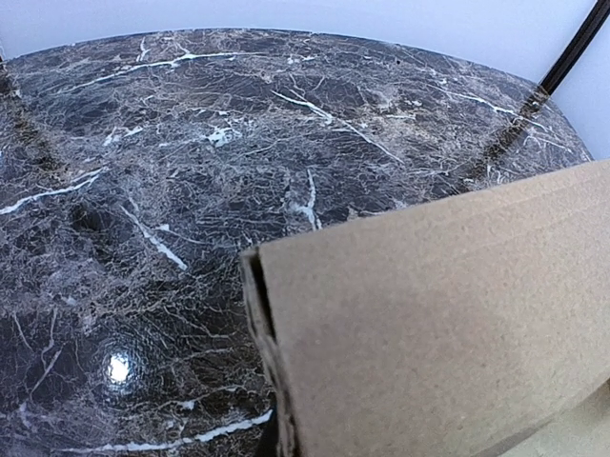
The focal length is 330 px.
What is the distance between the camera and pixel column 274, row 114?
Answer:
337 mm
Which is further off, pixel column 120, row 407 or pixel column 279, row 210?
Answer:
pixel column 279, row 210
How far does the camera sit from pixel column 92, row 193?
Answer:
257 mm
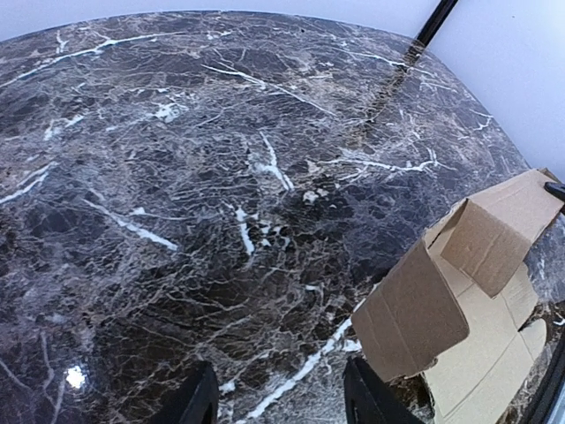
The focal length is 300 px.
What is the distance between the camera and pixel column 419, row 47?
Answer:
635 mm
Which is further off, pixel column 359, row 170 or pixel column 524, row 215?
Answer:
pixel column 359, row 170
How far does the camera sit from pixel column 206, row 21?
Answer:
385 mm
